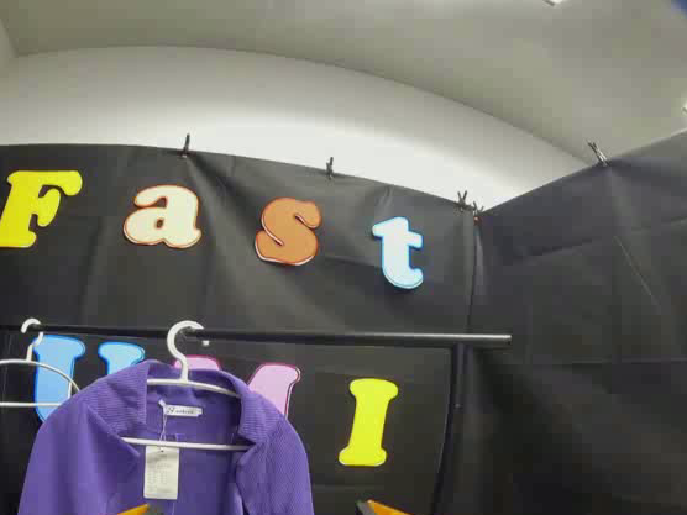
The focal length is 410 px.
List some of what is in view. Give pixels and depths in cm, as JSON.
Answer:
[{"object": "rail", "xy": [329, 337], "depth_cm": 46.4}]

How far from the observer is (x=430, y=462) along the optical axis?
43.77 inches

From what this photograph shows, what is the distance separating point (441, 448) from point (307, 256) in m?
0.835

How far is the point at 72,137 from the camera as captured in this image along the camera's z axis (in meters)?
1.122

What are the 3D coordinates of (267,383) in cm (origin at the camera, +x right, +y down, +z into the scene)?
(-20.0, 38.5, 100.4)

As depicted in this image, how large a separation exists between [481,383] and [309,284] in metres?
0.682

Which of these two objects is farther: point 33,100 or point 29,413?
point 33,100

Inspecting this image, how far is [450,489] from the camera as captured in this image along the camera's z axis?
3.528 ft

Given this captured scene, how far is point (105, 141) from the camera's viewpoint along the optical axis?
3.830ft

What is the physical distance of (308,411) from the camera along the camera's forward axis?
101.8 cm

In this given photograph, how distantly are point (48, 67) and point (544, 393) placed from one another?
7.805 feet

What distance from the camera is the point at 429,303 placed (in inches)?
51.62

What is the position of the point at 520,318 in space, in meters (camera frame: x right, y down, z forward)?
(0.588, 0.192, 1.199)

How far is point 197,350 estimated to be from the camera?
968 mm

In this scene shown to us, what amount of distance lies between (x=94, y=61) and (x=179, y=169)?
1.003 m

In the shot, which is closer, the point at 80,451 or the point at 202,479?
the point at 80,451

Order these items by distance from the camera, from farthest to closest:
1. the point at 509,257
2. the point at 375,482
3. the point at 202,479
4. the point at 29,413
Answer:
the point at 509,257
the point at 375,482
the point at 29,413
the point at 202,479

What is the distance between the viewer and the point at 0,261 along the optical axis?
823mm
